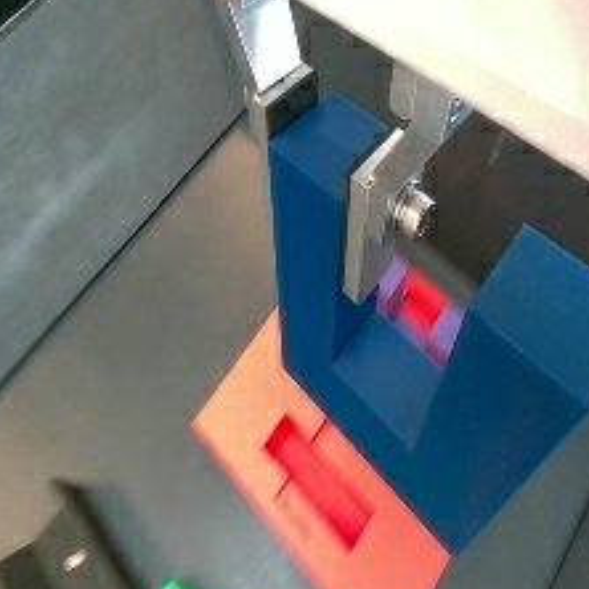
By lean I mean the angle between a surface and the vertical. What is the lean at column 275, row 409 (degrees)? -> 88 degrees
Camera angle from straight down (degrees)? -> 29 degrees
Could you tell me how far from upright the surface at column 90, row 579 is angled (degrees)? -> 89 degrees
